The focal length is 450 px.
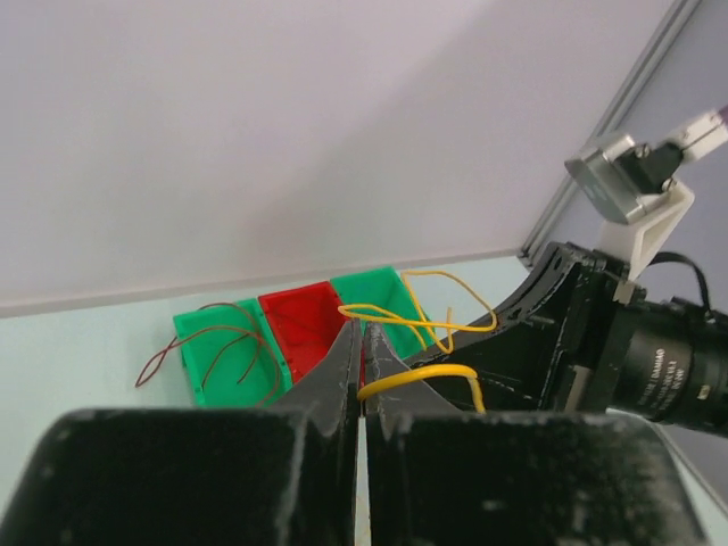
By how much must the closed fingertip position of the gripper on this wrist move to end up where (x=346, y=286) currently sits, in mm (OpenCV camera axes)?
(-34, -2, 593)

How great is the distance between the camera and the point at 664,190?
20.2 centimetres

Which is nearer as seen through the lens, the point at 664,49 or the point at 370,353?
the point at 370,353

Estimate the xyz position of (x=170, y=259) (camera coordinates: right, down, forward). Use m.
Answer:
(-0.320, -0.027, 0.716)

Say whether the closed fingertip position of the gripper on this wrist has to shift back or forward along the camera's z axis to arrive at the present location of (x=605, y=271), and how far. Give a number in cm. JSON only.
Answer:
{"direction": "forward", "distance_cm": 6.0}

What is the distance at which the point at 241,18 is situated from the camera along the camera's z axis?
1.639 ft

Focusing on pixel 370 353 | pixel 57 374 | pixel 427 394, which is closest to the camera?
pixel 427 394

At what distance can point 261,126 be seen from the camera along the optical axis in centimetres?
60.4

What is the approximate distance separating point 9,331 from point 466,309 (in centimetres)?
74.4

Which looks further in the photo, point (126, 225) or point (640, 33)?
point (640, 33)

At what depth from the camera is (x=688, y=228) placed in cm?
74.8

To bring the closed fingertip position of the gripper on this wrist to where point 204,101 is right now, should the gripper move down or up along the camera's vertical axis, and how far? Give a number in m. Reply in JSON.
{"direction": "up", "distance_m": 0.236}

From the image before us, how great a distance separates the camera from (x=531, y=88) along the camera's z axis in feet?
2.373

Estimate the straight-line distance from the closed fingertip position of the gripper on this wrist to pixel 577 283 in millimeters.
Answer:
120

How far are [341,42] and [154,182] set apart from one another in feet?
1.029

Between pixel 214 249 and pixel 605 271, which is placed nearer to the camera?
pixel 605 271

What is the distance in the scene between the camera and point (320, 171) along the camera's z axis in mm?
694

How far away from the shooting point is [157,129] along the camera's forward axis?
1.822 feet

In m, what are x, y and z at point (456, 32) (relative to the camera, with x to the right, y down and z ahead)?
(0.122, -0.335, 0.606)

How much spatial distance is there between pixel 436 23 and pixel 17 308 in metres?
0.734

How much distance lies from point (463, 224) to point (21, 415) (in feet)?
2.587

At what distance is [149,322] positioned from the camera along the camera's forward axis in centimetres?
69.2

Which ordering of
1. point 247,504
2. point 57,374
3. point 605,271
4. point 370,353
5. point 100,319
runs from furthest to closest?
point 100,319 > point 57,374 > point 605,271 > point 370,353 > point 247,504

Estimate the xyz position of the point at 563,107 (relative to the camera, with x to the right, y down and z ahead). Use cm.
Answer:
(34.7, -29.9, 78.1)

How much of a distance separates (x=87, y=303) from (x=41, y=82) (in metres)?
0.349

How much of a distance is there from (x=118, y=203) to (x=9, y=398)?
28.7cm

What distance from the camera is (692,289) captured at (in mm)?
754
